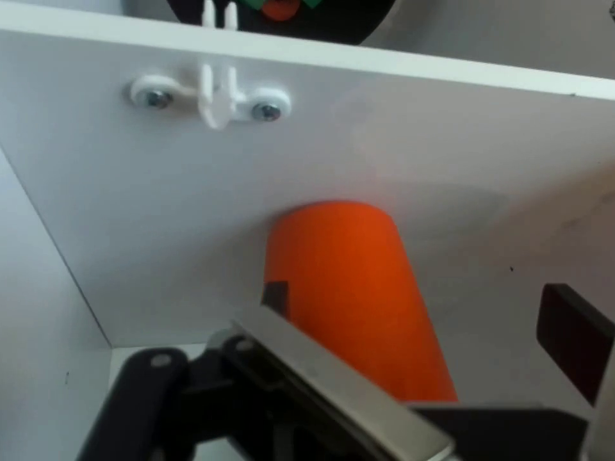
- more distant of point (90, 309) / the shelf @ (459, 115): point (90, 309)
- the orange cup @ (357, 294) distance to camera: 0.160 metres
- straight-line distance point (114, 273) to point (123, 413): 0.152 metres
